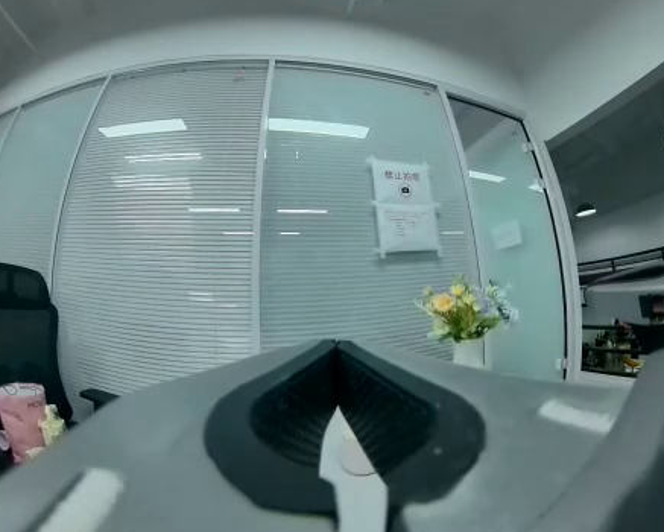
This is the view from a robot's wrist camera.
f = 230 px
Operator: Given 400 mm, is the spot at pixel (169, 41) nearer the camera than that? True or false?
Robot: false
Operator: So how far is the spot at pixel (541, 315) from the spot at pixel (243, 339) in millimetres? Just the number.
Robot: 1926
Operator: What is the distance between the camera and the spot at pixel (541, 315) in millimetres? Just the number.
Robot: 1344
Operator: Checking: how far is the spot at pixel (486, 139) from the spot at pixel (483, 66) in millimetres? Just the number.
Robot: 844
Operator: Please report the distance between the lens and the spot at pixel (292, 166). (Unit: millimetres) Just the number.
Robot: 950
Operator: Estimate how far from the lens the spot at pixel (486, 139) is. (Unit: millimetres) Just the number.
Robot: 1304
